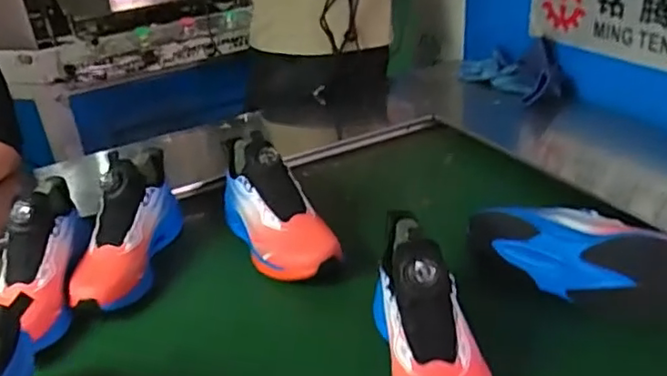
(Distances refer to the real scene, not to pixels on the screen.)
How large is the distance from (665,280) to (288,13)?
0.826 meters

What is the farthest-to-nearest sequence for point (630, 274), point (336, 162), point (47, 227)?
point (336, 162) → point (47, 227) → point (630, 274)

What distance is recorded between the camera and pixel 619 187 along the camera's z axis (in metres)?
1.090

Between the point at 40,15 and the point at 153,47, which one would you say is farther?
the point at 40,15

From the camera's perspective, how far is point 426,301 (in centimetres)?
57.0

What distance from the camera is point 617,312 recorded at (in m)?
0.647

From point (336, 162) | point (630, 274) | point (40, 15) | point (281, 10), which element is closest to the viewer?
point (630, 274)

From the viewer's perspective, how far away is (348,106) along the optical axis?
120.5cm

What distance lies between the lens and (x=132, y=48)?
146.9 cm

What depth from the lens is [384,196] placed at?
0.910 metres

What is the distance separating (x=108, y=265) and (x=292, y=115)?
0.663m

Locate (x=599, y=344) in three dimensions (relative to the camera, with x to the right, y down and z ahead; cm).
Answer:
(27.8, 16.5, 65.5)

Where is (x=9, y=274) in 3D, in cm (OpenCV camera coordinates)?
(-38.9, 10.4, 68.4)

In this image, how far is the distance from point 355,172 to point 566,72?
1.429ft

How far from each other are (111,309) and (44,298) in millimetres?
80

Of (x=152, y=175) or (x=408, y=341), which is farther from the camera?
(x=152, y=175)

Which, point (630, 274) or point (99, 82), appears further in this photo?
point (99, 82)

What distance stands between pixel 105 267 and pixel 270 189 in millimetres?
230

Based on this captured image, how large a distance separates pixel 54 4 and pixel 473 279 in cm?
166.2

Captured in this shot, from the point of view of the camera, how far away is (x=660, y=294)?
2.052 feet

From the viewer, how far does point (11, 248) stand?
0.692 metres

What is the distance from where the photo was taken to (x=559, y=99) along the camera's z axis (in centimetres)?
110.7

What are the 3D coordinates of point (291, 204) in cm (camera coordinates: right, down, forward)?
(-5.6, 2.1, 78.0)
